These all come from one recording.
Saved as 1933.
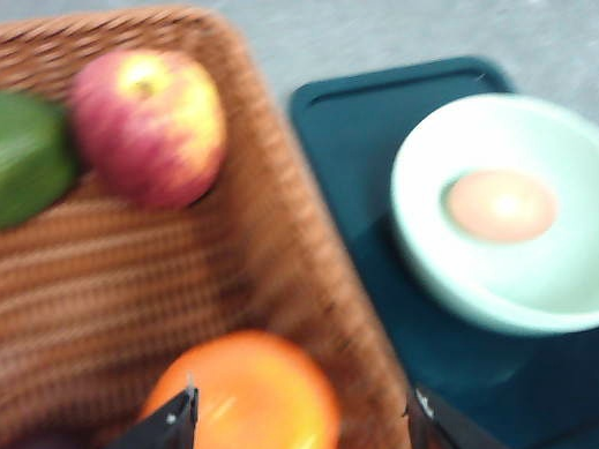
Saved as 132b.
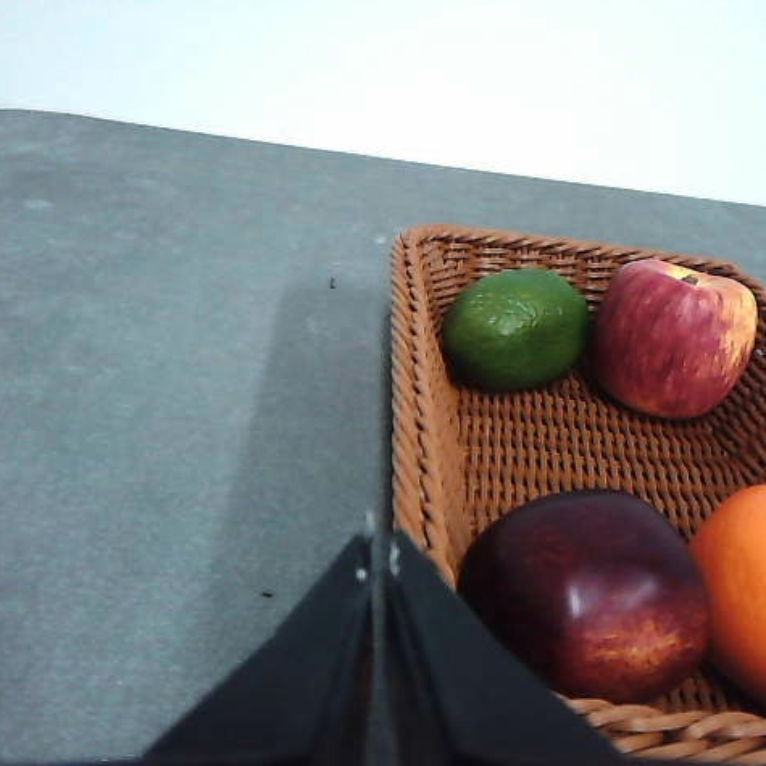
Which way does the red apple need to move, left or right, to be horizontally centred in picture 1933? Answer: Right
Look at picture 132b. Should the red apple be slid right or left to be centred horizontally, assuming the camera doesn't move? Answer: Left
